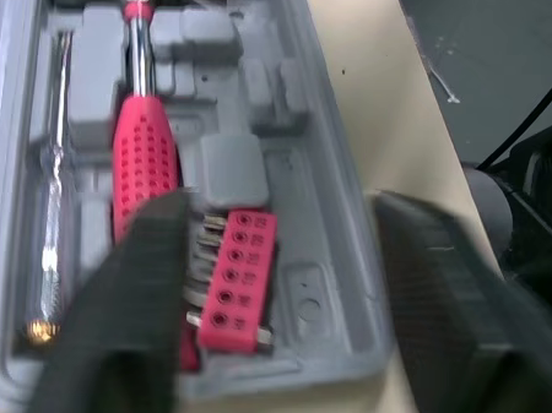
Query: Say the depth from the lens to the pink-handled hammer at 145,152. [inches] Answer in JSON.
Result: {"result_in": 6.5}
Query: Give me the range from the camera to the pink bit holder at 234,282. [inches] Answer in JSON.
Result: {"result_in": 5.8}
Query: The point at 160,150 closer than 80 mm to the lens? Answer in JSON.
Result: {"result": false}
